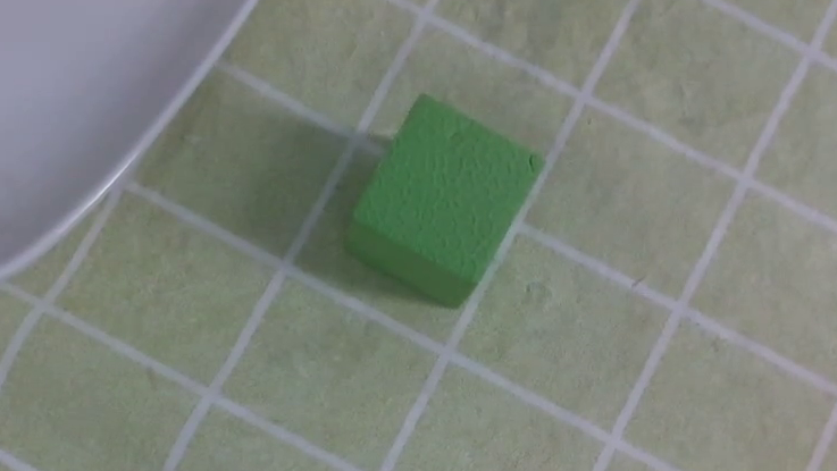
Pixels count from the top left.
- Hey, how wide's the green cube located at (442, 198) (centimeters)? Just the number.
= 3.4
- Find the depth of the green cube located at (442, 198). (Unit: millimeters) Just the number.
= 241
